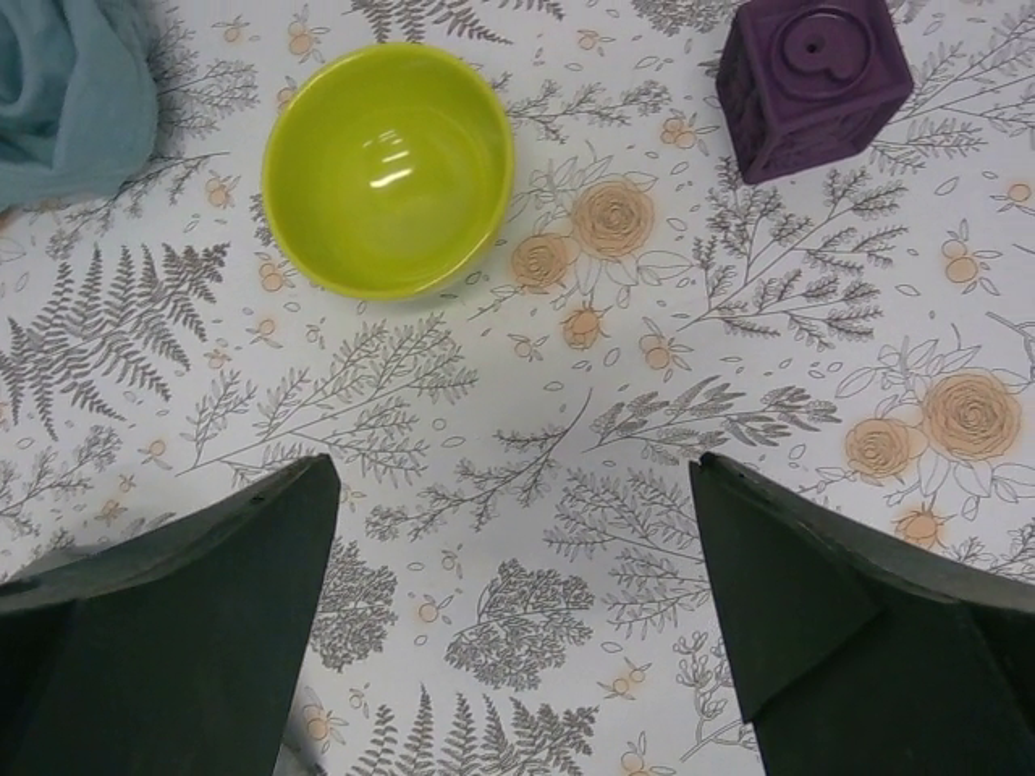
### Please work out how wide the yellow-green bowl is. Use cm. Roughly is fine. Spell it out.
eleven centimetres

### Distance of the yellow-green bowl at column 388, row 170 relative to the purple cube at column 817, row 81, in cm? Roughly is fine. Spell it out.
nineteen centimetres

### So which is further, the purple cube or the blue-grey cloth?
the blue-grey cloth

